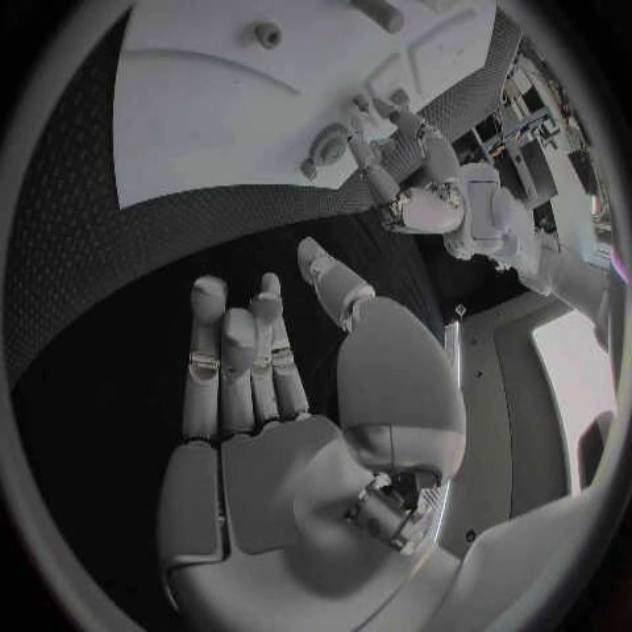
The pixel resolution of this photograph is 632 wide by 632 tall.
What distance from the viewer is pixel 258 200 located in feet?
0.791

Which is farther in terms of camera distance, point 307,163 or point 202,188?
point 307,163

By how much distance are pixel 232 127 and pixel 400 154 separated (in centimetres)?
44.5

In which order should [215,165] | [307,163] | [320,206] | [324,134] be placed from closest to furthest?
[215,165] → [324,134] → [307,163] → [320,206]

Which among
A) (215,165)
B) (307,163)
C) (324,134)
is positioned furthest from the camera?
(307,163)

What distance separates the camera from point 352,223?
4.312ft

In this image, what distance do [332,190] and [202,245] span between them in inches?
11.59

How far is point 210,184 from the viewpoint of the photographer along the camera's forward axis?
151mm

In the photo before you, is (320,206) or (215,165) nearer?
(215,165)

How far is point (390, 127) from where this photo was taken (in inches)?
8.88

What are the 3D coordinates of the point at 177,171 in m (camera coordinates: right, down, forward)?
(-0.118, -0.101, 0.108)

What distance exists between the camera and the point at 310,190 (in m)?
0.309

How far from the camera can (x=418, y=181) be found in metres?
1.029

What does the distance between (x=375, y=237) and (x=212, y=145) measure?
1.602m

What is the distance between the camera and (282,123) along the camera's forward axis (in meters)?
0.137

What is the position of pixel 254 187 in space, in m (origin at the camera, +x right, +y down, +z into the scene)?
(-0.076, -0.138, 0.208)

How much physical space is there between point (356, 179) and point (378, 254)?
3.909 ft

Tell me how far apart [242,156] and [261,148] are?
0.070 ft

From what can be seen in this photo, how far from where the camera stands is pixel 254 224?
0.971 feet

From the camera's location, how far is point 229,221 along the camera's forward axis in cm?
23.8

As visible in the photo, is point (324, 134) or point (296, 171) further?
point (296, 171)

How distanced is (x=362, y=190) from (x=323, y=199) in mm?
180

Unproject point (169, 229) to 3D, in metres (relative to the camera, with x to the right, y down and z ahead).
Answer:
(-0.168, -0.081, 0.159)
